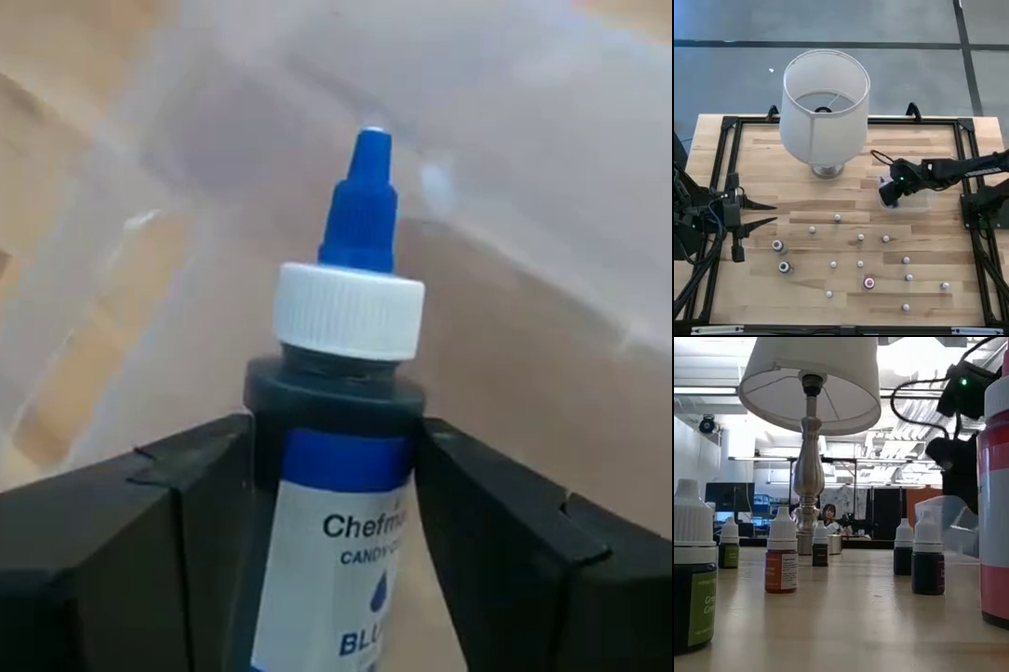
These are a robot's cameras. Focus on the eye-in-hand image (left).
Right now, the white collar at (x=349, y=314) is 3 cm from the gripper tips.
